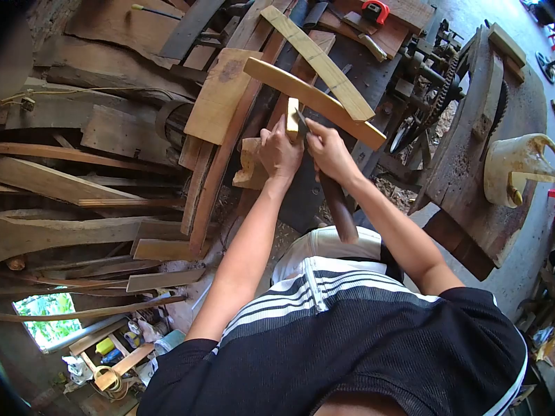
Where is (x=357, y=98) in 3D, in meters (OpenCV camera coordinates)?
(0.159, -0.223, 0.369)

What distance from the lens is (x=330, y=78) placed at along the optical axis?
386 millimetres

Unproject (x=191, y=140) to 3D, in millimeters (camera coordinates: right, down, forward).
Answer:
(-247, -192, 550)

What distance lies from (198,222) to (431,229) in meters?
0.603

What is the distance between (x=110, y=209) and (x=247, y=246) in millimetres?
1098

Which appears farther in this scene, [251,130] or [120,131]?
[120,131]

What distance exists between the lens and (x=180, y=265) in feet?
5.437

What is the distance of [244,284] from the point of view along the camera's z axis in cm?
31.3

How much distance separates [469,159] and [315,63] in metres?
0.414

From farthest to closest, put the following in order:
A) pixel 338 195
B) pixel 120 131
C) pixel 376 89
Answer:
1. pixel 120 131
2. pixel 376 89
3. pixel 338 195

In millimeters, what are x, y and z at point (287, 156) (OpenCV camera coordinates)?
(18, -96, 395)

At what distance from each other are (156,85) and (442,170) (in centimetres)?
151.7

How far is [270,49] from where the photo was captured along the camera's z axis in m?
0.456

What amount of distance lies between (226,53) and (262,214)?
1.599ft

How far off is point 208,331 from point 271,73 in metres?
0.514

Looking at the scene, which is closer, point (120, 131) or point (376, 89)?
point (376, 89)

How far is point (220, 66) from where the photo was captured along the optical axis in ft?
1.600

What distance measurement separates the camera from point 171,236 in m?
1.184

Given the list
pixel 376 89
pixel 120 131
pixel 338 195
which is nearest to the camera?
pixel 338 195

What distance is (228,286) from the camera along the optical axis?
0.958 ft

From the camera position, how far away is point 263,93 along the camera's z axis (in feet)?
1.589

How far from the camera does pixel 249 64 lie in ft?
1.387

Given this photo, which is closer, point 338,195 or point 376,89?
point 338,195
